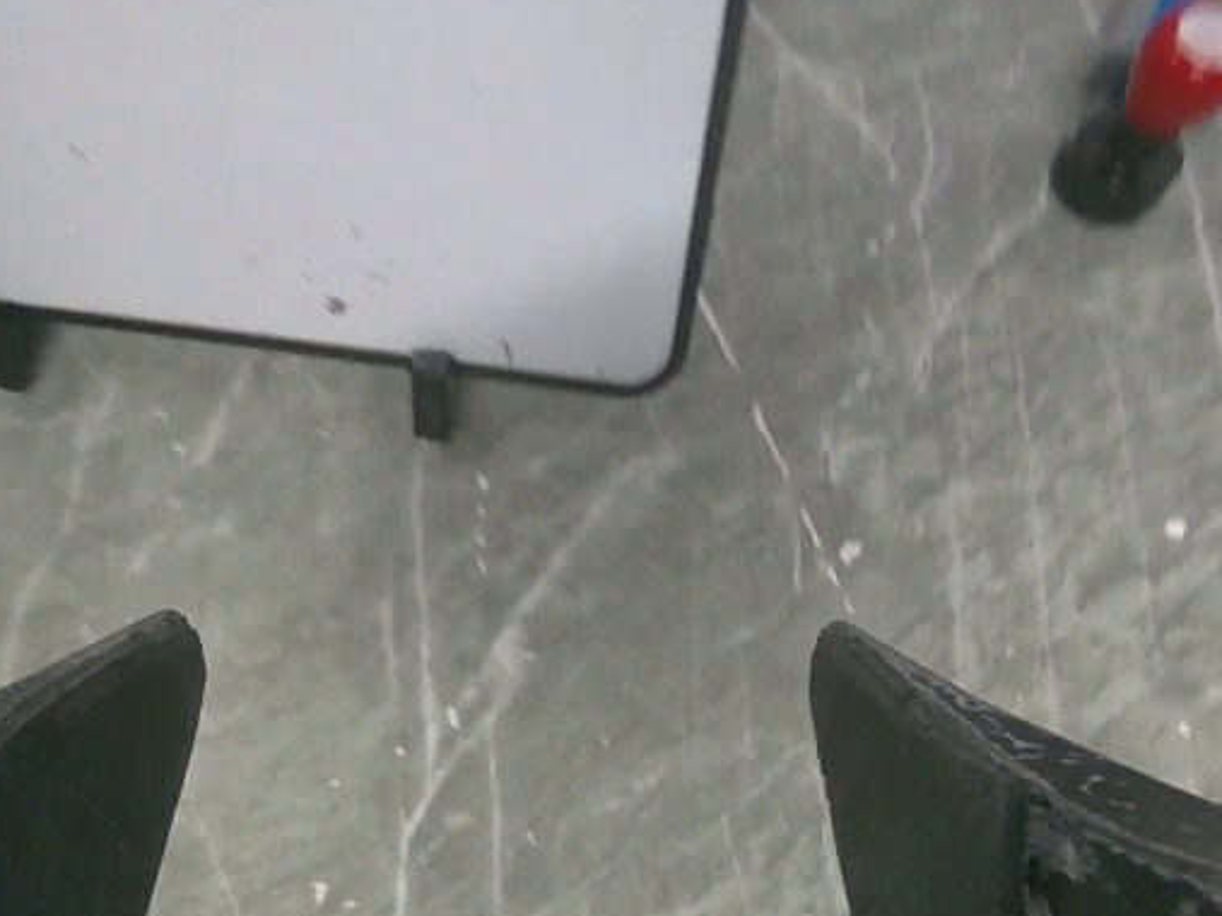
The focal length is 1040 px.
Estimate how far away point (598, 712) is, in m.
0.339
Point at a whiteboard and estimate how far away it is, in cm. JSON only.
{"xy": [345, 141], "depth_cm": 31.2}
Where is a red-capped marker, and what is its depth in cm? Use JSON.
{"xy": [1119, 165], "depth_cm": 37.4}
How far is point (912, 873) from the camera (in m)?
0.105
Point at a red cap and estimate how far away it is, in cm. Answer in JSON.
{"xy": [1203, 44], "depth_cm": 32.8}
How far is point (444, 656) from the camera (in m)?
0.346
